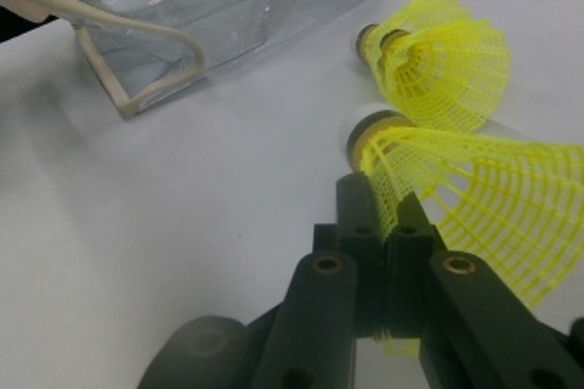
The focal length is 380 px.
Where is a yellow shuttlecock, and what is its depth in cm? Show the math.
Location: (434, 54)
Opposite edges: (387, 21), (495, 107)
Apparent size = sqrt((495 - 387)**2 + (107 - 21)**2) = 138 px
Physical size ~ 7.7 cm
Depth = focal length * physical size / apparent size = 380 * 7.7 / 138 = 21.2 cm
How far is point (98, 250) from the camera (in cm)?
19.6
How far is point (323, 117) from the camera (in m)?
0.23
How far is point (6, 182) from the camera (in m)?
0.25
